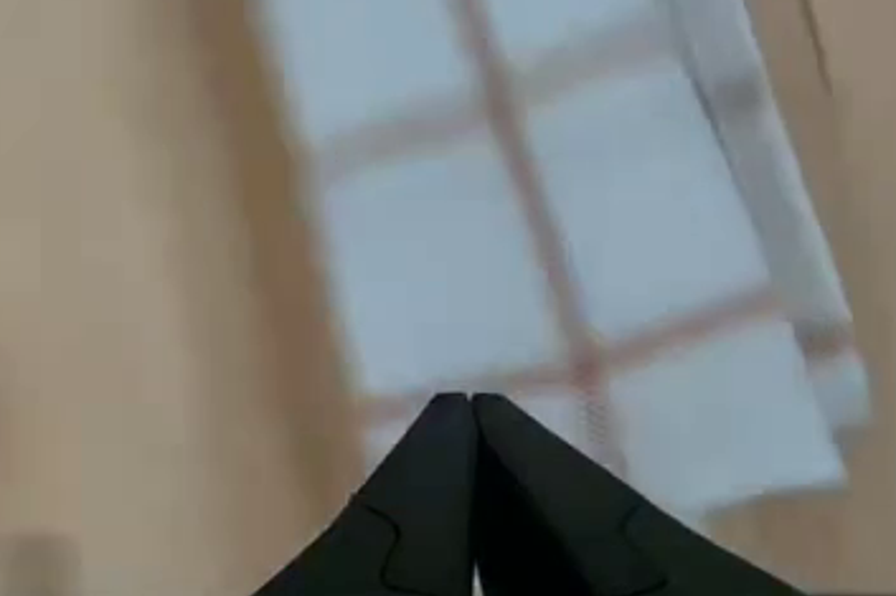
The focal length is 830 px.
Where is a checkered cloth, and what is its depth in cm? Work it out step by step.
Pixel: (585, 267)
Endpoints: (313, 213), (771, 99)
Apparent size = sqrt((771 - 313)^2 + (213 - 99)^2) = 472 px
Actual size ≈ 11.7 cm
Depth = focal length * actual size / apparent size = 830 * 11.7 / 472 = 20.6 cm
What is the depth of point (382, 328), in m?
0.21
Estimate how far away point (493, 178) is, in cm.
20.9
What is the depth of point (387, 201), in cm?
21.5
